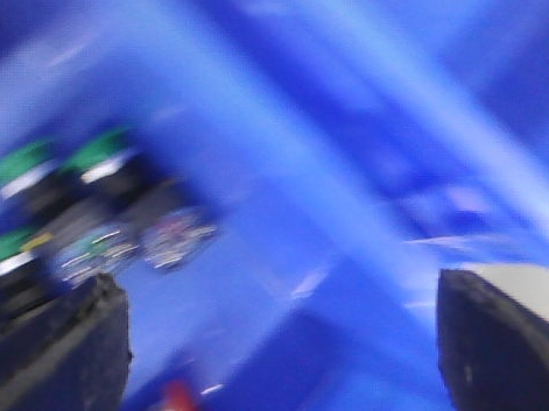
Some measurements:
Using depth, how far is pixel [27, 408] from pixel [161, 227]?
222 millimetres
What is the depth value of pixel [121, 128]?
310 millimetres
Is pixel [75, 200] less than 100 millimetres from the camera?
nope
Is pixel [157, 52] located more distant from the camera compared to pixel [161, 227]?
nope
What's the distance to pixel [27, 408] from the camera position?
76 millimetres
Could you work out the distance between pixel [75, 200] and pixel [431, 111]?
183 millimetres
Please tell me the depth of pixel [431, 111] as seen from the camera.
198 millimetres
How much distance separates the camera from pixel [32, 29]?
318 millimetres
